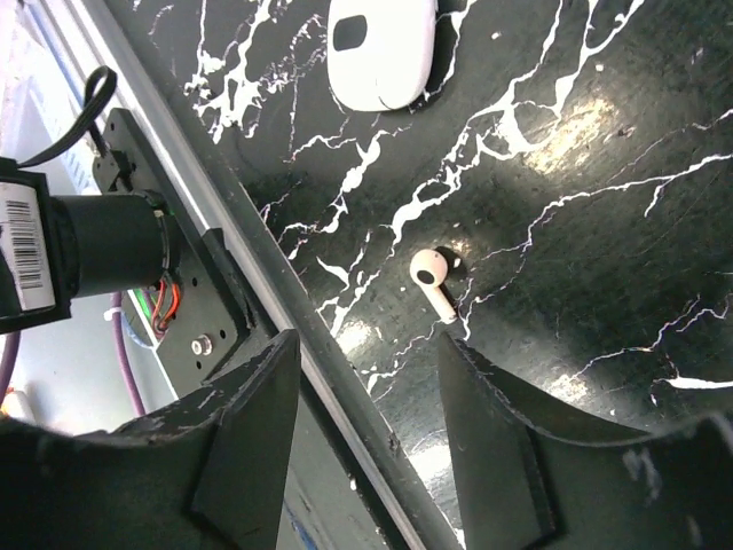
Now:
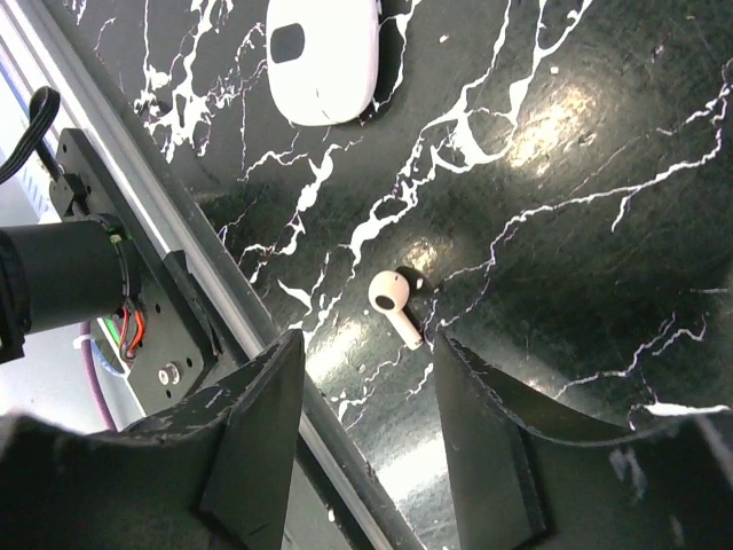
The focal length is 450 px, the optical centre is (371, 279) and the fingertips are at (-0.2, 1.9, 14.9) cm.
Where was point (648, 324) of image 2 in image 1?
[674, 304]
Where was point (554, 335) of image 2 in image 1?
[584, 312]
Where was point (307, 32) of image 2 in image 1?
[369, 24]
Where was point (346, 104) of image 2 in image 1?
[400, 92]
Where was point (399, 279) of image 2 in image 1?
[439, 257]
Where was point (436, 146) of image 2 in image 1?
[482, 134]
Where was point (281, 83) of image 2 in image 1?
[339, 70]
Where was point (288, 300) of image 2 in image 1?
[326, 276]
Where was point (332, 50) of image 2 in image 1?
[392, 42]
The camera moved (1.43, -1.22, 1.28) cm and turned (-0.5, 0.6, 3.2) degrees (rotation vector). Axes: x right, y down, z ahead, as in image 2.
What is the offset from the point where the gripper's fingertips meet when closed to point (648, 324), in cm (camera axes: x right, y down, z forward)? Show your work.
In image 1: (674, 304)
Lens distortion: small
With the camera's turn undone = (674, 304) rotated by (0.5, -0.6, -3.2) degrees = (668, 283)
Disparity in y = 283 - 324 = -41 px
Pixels from centre = 283 - 279 = 4 px
Depth = (focal length × move down - pixels from centre × move ahead) / disparity = (450 × (-1.22) - 4 × 1.28) / (-41) = (-549 - 5.12) / (-41) = -554.12 / (-41) = 13.5 cm
Right of the camera = (x - centre x) × depth / focal length = (648 - 371) × 13.5 / 450 = 8.3 cm
Down from the camera = (y - centre y) × depth / focal length = (324 - 279) × 13.5 / 450 = 1.4 cm
From the fingertips = (right, down, depth) - fingertips = (8.3, 1.4, 13.5) - (-0.2, 1.9, 14.9) = (8.5, -0.5, -1.4) cm
Between the fingers? no
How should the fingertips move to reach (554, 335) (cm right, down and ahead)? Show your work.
In image 1: (584, 312)
Lens distortion: small
With the camera's turn undone = (584, 312) rotated by (0.5, -0.6, -3.2) degrees = (580, 296)
Disparity in y = 296 - 335 = -39 px
Pixels from centre = 296 - 279 = 17 px
Depth = (focal length × move down - pixels from centre × move ahead) / disparity = (450 × (-1.22) - 17 × 1.28) / (-39) = (-549 - 21.76) / (-39) = -570.76 / (-39) = 14.6 cm
Right of the camera = (x - centre x) × depth / focal length = (554 - 371) × 14.6 / 450 = 5.9 cm
Down from the camera = (y - centre y) × depth / focal length = (335 - 279) × 14.6 / 450 = 1.8 cm
From the fingertips = (right, down, depth) - fingertips = (5.9, 1.8, 14.6) - (-0.2, 1.9, 14.9) = (6.1, -0.1, -0.3) cm
Between the fingers? no
